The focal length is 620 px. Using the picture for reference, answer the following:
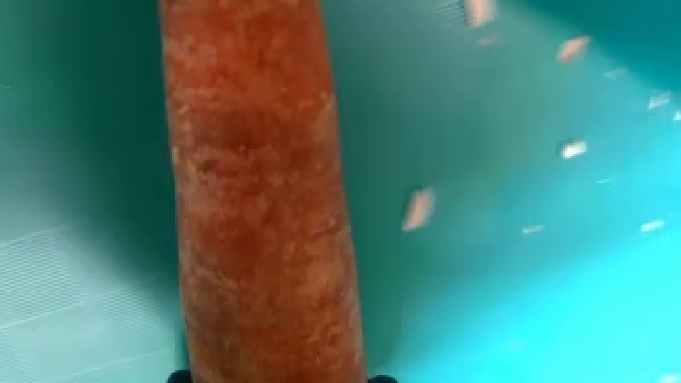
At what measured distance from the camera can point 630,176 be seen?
0.099 meters

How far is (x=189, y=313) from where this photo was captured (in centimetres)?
7.9

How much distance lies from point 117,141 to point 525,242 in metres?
0.063

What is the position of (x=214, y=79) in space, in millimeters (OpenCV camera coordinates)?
(-14, -13, 69)

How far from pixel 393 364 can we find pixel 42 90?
70mm

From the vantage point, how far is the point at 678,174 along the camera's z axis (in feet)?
0.335

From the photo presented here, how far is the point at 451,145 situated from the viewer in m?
0.089

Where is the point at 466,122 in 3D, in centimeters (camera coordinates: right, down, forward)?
(1.7, -1.0, 8.8)

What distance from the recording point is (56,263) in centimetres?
8.5

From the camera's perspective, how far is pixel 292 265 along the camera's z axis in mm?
75

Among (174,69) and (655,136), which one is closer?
(174,69)

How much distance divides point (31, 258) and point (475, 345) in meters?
0.073

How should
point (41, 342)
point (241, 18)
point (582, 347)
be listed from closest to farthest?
point (241, 18)
point (41, 342)
point (582, 347)

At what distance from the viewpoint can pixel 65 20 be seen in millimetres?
71

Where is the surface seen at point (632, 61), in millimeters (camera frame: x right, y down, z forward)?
(40, -18, 90)

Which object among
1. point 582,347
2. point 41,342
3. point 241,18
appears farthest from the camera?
point 582,347

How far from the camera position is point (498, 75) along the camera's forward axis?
86 millimetres

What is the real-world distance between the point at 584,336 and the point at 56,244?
90 millimetres

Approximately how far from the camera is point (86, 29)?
0.072 m

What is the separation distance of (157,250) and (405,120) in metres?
0.039

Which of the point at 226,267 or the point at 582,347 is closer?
the point at 226,267
